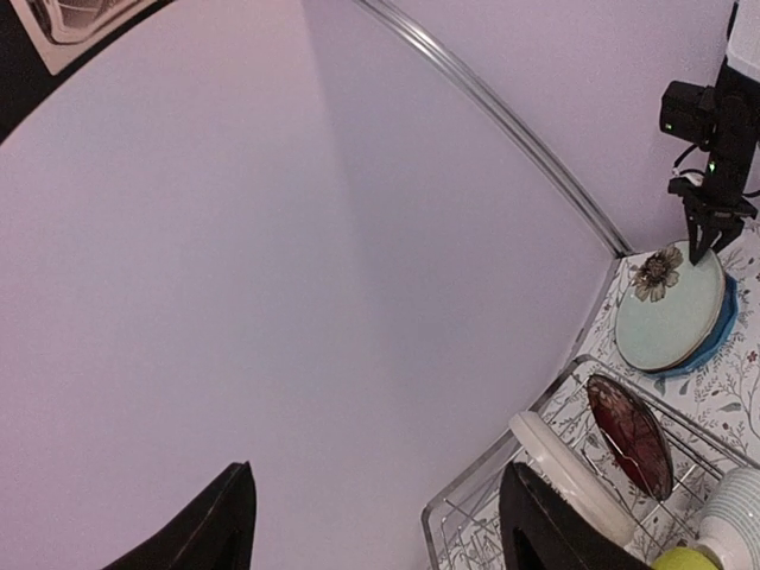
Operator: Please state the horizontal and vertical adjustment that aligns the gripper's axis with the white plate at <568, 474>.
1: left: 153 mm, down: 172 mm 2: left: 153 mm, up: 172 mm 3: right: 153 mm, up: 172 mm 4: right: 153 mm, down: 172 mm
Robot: 4: right: 153 mm, down: 172 mm
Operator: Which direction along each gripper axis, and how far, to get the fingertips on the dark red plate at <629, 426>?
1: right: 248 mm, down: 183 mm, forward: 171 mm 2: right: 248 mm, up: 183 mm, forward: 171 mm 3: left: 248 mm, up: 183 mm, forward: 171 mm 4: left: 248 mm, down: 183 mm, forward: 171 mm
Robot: 1: right: 248 mm, down: 183 mm, forward: 171 mm
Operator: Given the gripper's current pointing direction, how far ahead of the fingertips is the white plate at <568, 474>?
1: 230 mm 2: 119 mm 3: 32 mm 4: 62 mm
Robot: 2: 119 mm
